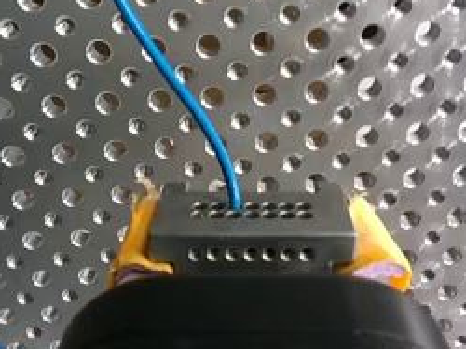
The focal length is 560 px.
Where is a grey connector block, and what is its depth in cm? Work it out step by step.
Position in the image: (291, 232)
Opposite edges: (151, 228), (353, 228)
Apparent span = 353 − 151 = 202 px
Physical span ≈ 4.0 cm
Depth = focal length × physical span / apparent span = 560 × 4.0 / 202 = 11.1 cm
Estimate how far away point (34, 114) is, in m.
0.214
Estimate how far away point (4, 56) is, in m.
0.204
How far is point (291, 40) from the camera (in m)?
0.205
